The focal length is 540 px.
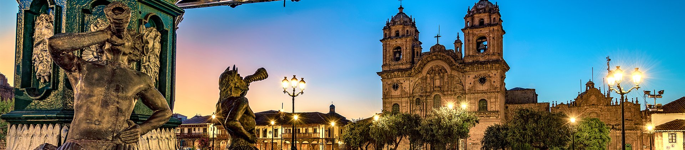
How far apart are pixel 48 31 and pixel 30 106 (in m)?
0.63

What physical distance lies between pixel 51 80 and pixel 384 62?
2449 inches

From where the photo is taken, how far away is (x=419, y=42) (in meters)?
68.1

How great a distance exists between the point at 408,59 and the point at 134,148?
61.6m

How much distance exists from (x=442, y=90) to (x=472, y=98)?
11.7 feet

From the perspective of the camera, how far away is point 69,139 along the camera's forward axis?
3324 millimetres

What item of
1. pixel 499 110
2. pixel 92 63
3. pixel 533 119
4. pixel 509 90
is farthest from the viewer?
pixel 509 90

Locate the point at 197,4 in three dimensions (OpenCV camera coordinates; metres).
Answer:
(-2.01, -0.97, 7.49)

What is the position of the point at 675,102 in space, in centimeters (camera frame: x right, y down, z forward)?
(3661, 304, 5975)

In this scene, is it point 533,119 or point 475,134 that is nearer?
point 533,119

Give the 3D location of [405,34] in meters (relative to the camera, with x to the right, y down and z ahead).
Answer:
(7.56, -4.86, 65.19)

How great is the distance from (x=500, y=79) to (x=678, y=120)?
692 inches

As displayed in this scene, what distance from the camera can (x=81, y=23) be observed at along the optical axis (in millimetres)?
4367

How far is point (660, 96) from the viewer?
33.4m

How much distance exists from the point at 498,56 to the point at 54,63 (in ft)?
189

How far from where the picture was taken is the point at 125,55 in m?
3.52

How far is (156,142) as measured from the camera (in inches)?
184

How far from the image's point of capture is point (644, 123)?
56594mm

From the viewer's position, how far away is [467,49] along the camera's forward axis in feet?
199

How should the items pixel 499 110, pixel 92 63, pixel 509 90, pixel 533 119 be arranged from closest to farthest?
1. pixel 92 63
2. pixel 533 119
3. pixel 499 110
4. pixel 509 90

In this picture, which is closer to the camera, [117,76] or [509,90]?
[117,76]

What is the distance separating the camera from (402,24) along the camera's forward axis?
65375 millimetres

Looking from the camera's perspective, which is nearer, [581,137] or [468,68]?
[581,137]
